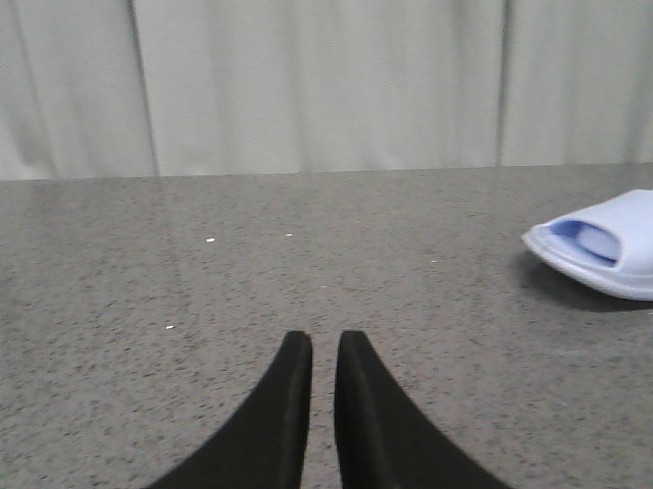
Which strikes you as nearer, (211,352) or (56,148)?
(211,352)

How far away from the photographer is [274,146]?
2.078 ft

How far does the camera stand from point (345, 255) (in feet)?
1.433

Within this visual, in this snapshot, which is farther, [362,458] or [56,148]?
[56,148]

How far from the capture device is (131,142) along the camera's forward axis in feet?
2.010

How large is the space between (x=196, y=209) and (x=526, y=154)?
0.428 meters

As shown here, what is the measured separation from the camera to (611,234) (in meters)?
0.358

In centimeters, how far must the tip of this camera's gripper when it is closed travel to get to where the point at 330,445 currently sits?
15.5

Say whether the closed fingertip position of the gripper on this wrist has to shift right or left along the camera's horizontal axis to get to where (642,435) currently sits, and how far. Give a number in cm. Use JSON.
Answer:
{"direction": "right", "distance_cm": 16.0}

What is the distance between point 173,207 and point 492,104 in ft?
1.326

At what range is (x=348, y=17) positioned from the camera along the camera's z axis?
588 millimetres

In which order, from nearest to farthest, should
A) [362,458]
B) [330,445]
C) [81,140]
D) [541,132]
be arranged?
1. [362,458]
2. [330,445]
3. [81,140]
4. [541,132]

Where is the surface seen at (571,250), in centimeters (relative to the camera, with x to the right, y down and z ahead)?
(17.4, 1.8, 35.9)

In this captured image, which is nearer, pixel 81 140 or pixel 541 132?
pixel 81 140

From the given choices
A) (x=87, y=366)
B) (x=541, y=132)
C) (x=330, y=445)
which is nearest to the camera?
(x=330, y=445)

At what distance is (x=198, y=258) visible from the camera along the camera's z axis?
432 mm

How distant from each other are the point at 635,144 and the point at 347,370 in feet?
2.384

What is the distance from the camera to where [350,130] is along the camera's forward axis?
2.107ft

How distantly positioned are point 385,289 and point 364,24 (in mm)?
351

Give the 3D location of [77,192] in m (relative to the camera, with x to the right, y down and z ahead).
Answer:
(-0.286, -0.037, 0.579)

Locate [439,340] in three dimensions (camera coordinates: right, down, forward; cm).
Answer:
(7.3, 7.6, 32.8)

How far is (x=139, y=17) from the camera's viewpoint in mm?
554

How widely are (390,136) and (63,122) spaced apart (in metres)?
0.392

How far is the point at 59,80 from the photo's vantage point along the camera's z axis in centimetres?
56.9

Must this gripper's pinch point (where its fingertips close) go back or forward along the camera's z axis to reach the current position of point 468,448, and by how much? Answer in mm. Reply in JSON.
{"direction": "forward", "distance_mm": 134}

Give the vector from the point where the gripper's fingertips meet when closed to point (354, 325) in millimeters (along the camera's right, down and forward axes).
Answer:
(19, 36, 227)

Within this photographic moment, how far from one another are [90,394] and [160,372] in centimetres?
3.8
